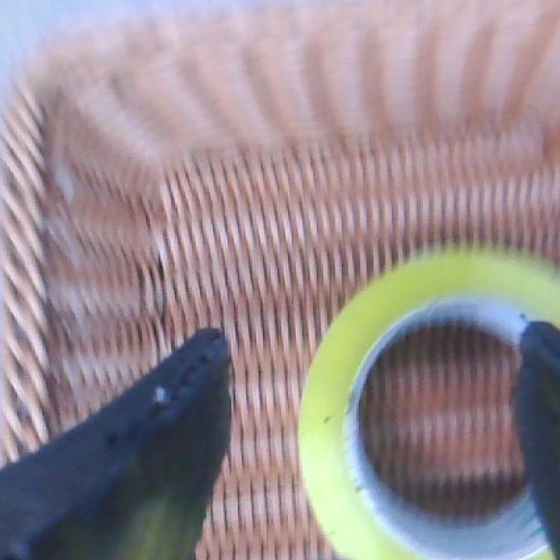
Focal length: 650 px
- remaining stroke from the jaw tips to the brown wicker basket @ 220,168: 6.6 inches
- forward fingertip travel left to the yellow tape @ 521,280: 4.0 inches
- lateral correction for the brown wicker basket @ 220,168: Left
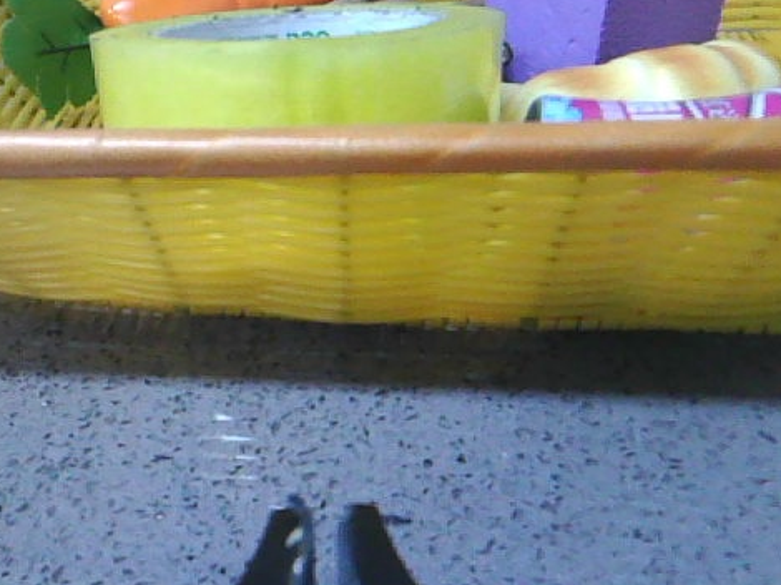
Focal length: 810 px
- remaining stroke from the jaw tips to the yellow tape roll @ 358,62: 3.8 inches
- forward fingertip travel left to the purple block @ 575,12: 7.9 inches
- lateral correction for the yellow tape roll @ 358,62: Right
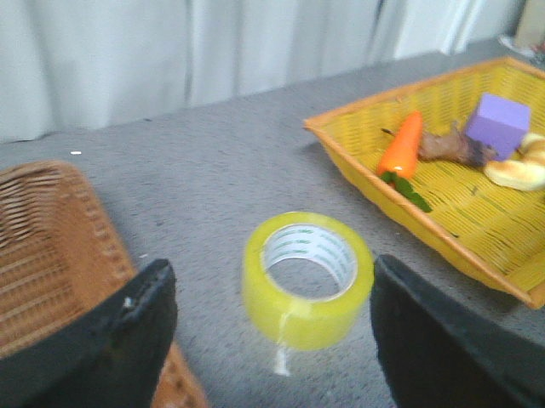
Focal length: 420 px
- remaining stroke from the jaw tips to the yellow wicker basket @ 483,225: 12.5 inches
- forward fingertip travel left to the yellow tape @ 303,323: 6.6 inches
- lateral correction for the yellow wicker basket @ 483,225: Right
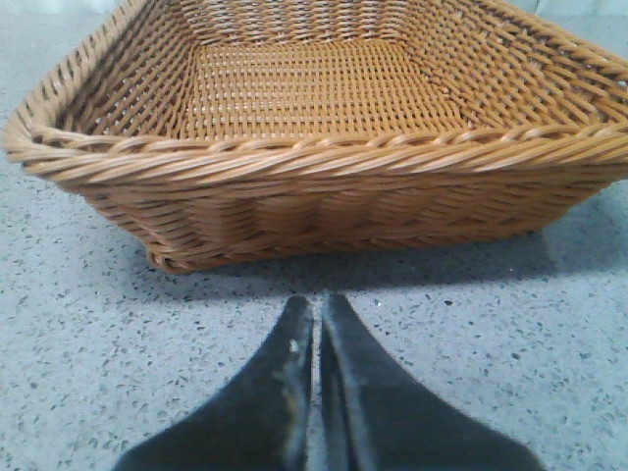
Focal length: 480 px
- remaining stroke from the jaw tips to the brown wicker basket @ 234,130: 7.2 inches
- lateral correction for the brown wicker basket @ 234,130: Left
